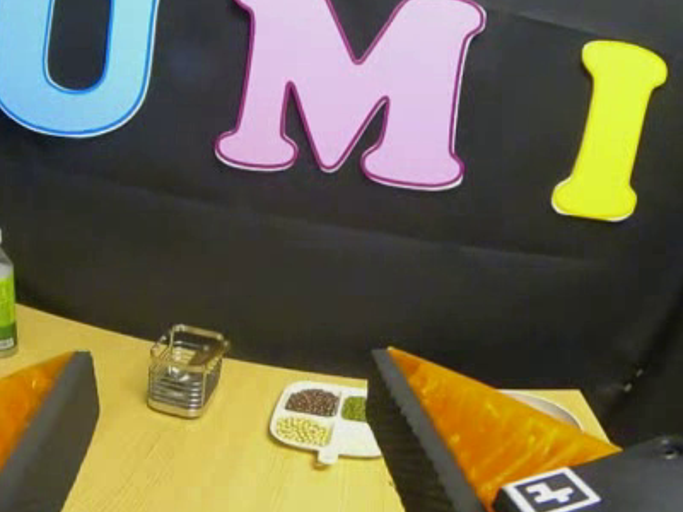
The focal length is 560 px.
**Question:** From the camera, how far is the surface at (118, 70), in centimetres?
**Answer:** 72.1 centimetres

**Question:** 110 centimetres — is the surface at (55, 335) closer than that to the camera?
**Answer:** Yes

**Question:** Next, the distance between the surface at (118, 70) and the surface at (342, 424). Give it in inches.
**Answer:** 25.2 inches

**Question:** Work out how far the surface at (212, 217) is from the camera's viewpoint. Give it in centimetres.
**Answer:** 80.3 centimetres

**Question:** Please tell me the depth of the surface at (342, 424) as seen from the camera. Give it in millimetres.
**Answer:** 684 millimetres

